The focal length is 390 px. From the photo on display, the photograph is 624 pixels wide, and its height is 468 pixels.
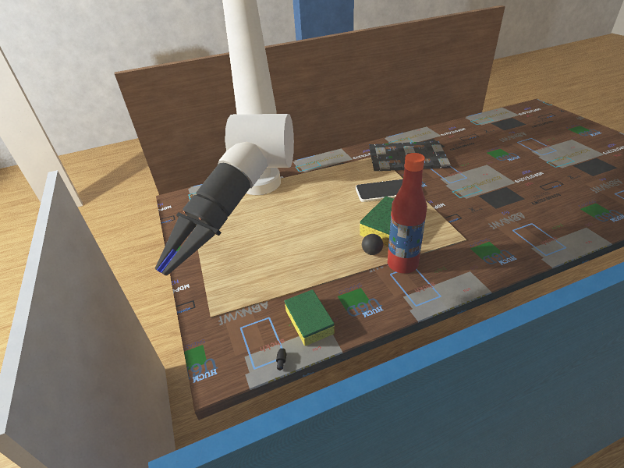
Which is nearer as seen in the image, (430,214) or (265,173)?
(430,214)

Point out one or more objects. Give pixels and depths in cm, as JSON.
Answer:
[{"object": "phone", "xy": [378, 190], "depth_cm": 95.9}, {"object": "bottle", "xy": [408, 218], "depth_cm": 67.0}, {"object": "book", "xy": [397, 153], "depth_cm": 109.3}, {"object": "ball", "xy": [372, 244], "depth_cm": 76.9}]

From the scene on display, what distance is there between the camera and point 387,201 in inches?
34.25

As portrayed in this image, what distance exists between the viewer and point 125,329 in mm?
1072

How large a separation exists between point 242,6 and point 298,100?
597mm

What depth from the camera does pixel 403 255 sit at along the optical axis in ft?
2.37

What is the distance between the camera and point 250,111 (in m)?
0.60

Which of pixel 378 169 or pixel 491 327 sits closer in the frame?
pixel 491 327

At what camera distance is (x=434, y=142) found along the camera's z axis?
3.703 feet

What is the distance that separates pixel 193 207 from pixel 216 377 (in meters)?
0.27

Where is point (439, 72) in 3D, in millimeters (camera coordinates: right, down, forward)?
(462, -583, 1429)

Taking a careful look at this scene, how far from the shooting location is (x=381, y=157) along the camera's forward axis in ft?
3.55

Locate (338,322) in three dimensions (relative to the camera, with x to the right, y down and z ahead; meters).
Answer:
(0.046, 0.152, 0.677)

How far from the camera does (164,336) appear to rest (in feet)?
5.07

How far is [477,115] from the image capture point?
1274 millimetres

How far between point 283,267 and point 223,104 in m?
0.66

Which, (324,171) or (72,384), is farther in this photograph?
(324,171)

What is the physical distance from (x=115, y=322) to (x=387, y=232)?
715 millimetres
